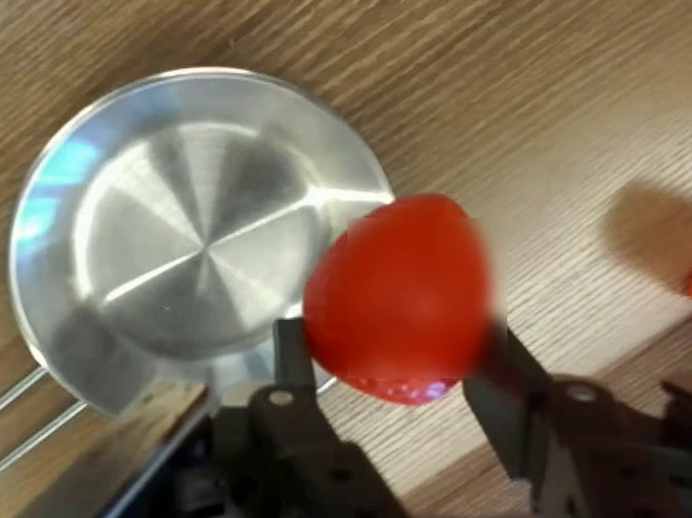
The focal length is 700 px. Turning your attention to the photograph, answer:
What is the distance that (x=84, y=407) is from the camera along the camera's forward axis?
0.270 m

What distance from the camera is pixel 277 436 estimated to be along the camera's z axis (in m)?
0.114

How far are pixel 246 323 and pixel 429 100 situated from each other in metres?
0.110

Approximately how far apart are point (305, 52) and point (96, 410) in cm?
16.1

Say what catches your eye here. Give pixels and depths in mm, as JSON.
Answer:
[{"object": "shiny metal plate", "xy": [199, 241], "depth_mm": 260}, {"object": "orange ball", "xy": [400, 292], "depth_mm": 155}]

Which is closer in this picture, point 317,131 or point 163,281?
point 317,131

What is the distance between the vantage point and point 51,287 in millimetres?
239

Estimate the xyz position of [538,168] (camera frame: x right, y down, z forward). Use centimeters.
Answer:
(7.6, -3.6, 29.2)

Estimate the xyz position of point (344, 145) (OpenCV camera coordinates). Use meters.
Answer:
(-0.001, -0.038, 0.238)

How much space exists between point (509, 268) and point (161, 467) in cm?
22.7

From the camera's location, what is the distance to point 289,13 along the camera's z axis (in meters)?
0.240

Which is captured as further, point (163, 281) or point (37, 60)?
point (163, 281)

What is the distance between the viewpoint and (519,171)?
0.290 m

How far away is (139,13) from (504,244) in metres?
0.170

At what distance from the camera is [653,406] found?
363 millimetres

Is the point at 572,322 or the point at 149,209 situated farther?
the point at 572,322

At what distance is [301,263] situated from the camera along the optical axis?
0.276m

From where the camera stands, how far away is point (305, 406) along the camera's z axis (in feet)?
0.408
